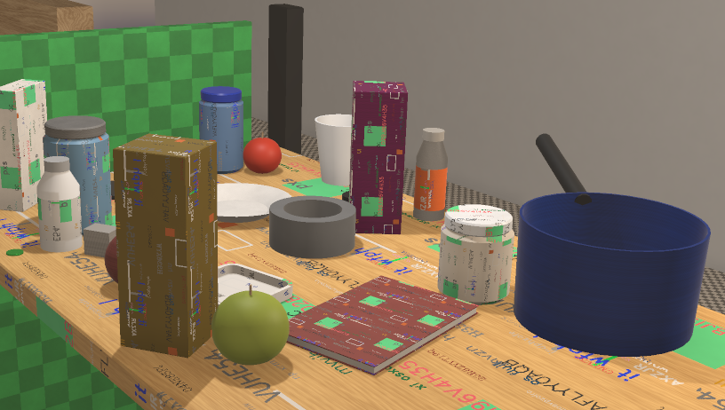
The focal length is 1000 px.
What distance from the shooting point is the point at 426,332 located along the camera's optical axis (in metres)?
1.03

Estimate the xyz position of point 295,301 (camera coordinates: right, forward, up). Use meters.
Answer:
(-0.075, 1.116, -0.108)

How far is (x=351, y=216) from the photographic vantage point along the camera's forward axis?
1262mm

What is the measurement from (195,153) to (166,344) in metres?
0.19

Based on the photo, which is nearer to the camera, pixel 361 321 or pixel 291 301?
pixel 361 321

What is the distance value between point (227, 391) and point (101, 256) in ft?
1.26

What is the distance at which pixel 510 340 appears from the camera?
104.0 centimetres

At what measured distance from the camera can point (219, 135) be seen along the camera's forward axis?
5.146 feet

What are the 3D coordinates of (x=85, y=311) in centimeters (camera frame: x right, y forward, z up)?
(-29.7, 107.0, -11.4)

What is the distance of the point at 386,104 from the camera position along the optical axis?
1.29 m

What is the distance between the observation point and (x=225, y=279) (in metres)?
1.16

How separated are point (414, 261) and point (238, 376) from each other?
14.61 inches

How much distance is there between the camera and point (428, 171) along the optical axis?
1.38m

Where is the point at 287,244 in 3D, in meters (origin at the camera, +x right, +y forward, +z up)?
(-0.094, 1.249, -0.050)

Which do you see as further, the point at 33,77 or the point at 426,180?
the point at 33,77

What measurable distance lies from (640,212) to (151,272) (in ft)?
1.84

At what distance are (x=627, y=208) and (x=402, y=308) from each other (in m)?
0.30

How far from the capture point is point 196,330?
98.3 cm

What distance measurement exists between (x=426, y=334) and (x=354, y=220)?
28.4cm

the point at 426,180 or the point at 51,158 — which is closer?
the point at 51,158

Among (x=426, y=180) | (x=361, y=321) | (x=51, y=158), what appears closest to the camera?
(x=361, y=321)

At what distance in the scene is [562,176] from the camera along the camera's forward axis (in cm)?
120.9

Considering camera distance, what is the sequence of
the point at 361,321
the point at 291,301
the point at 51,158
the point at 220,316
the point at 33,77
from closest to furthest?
1. the point at 220,316
2. the point at 361,321
3. the point at 291,301
4. the point at 51,158
5. the point at 33,77
